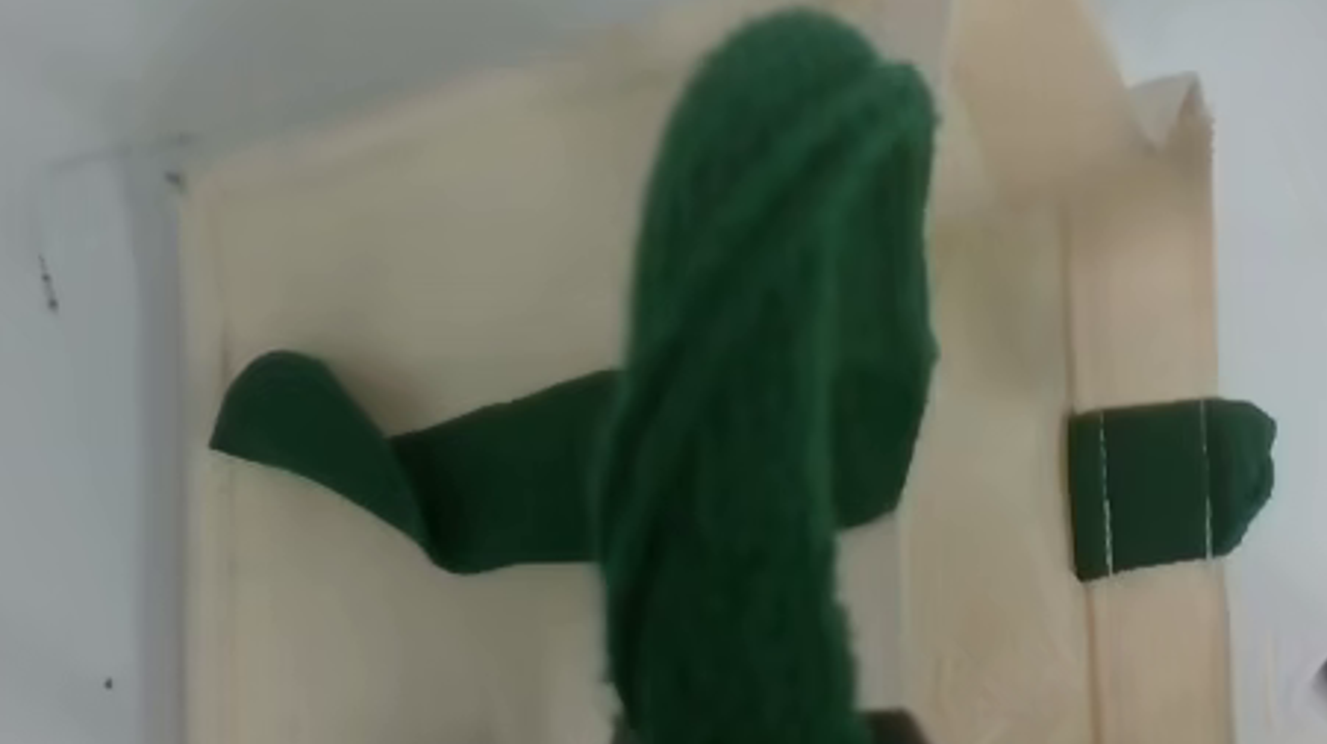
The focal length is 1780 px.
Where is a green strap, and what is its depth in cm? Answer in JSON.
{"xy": [1166, 480], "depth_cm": 43.4}
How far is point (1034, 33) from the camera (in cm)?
43.7
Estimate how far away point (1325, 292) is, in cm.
46.4
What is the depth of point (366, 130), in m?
0.465
